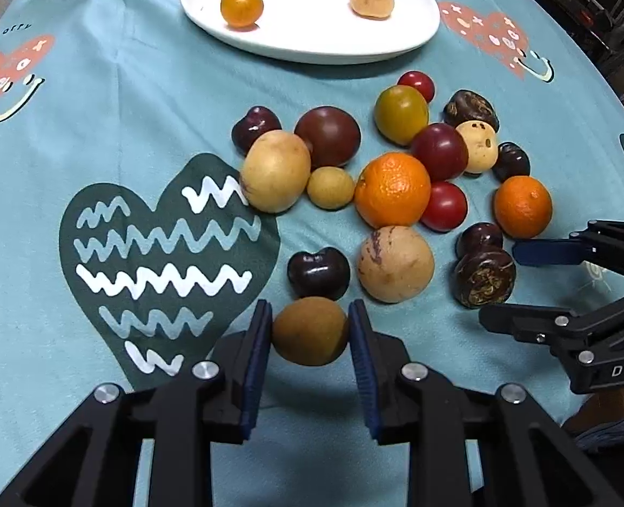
Relative to the camera, the small brown fruit at x=310, y=332 sits at a depth of 0.115 meters.
The white plate at x=309, y=37 and the small brown fruit at x=310, y=332 are 0.248 meters apart.
The vector from the spot at x=411, y=79 to the dark plum at x=318, y=272 has a length of 0.166 meters.
From the lens, the spot at x=136, y=0 is about 0.241 meters away.
